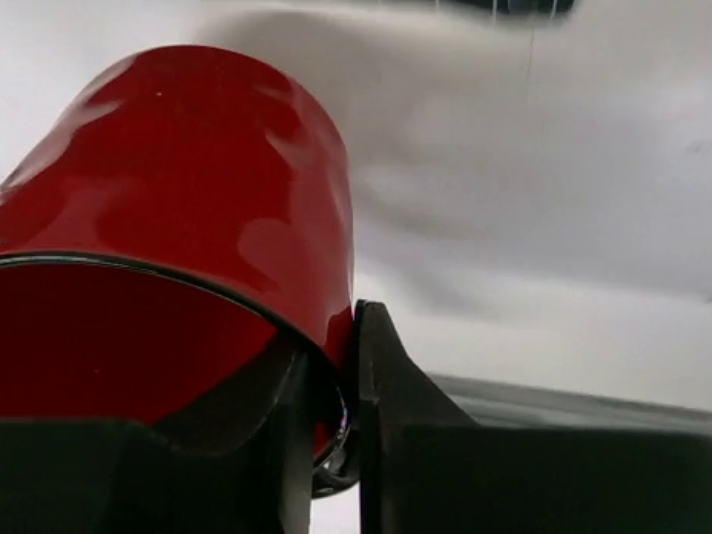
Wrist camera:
Between the spot at pixel (189, 319) and the spot at pixel (467, 473), which is further from where the shot was taken? Tell me briefly.
The spot at pixel (189, 319) lies farther out.
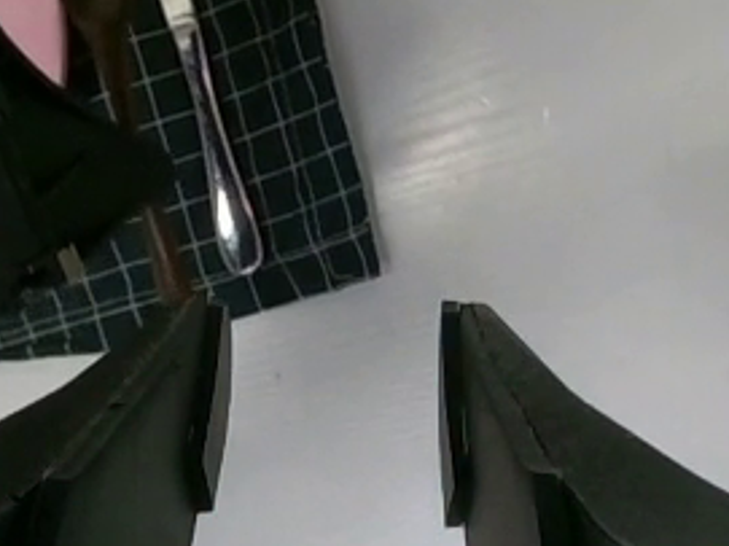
Between the spot at pixel (44, 235) and the spot at pixel (90, 275), which is further from where the shot was taken? Tell me briefly.
The spot at pixel (90, 275) lies farther out.
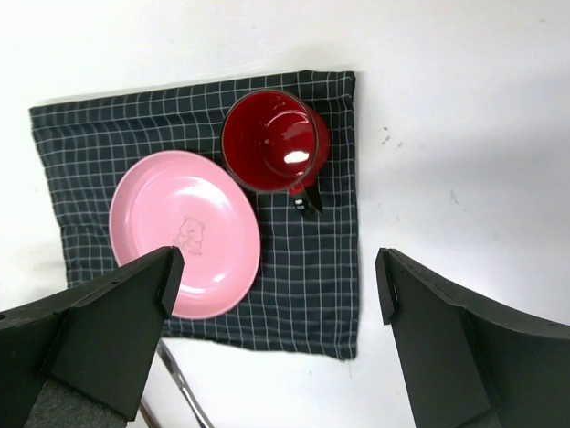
Between the spot at pixel (425, 162) and the spot at pixel (276, 397), which is further from where the shot was taken? Tell me briefly.
The spot at pixel (276, 397) lies farther out.
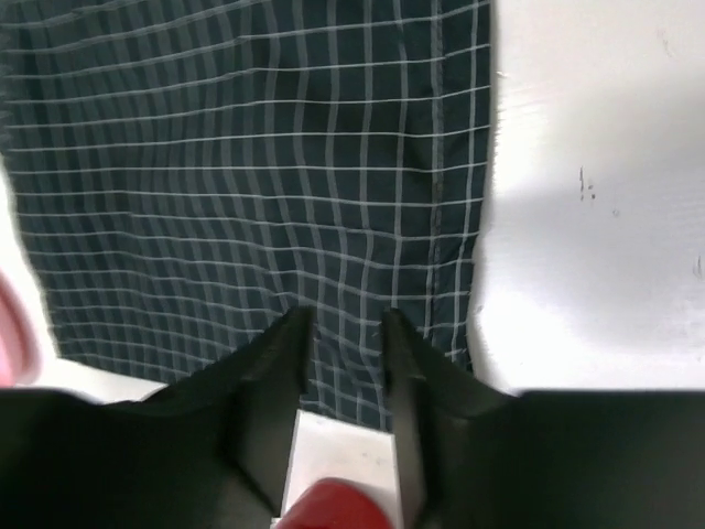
Between the spot at pixel (625, 67) and the spot at pixel (492, 239), which is further from where the shot was taken? Tell me briefly.
The spot at pixel (492, 239) lies farther out.
